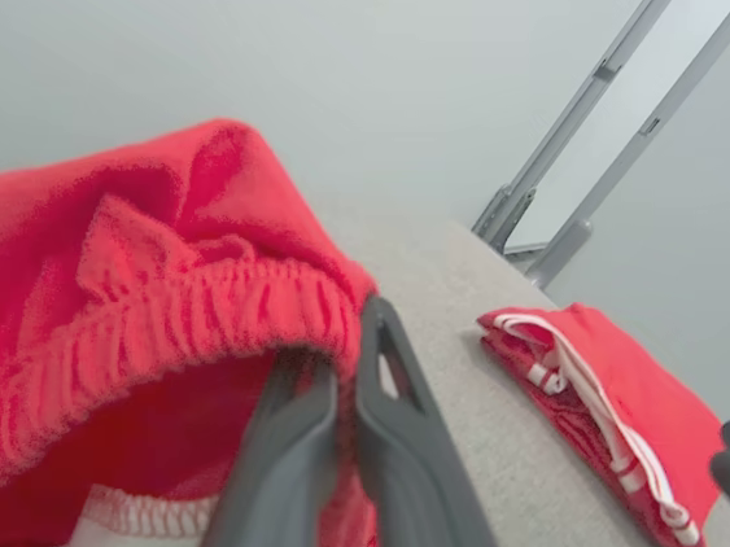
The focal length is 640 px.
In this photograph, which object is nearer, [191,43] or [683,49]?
[191,43]

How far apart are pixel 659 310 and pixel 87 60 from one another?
96.3 centimetres

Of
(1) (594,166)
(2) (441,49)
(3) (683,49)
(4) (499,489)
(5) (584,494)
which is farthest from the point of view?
(1) (594,166)

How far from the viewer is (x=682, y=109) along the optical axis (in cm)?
107.4

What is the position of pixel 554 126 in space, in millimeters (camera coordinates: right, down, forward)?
(355, -277, 1192)

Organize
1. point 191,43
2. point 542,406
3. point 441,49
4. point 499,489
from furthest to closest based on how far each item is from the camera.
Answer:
point 441,49 > point 191,43 > point 542,406 > point 499,489

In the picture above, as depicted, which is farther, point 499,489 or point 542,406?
point 542,406

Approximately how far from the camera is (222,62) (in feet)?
2.239

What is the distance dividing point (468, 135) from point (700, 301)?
0.471 m

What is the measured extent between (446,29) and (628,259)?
1.830ft

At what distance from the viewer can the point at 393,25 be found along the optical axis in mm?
788

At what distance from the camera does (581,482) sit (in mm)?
351

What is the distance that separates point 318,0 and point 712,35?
70.9cm

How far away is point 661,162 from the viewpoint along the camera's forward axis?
3.616 ft

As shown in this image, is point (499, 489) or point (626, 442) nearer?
point (499, 489)

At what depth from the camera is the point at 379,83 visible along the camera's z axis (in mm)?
847

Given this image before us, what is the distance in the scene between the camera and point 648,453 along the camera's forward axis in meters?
0.340

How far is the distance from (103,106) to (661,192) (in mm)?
907

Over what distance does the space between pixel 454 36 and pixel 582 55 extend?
335mm

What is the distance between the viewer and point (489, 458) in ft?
1.065

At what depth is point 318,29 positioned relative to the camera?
2.385ft

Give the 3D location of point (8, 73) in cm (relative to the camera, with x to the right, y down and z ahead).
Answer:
(-31.5, -17.8, 55.6)

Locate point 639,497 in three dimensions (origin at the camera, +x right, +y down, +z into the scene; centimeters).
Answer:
(14.8, 12.0, 34.2)
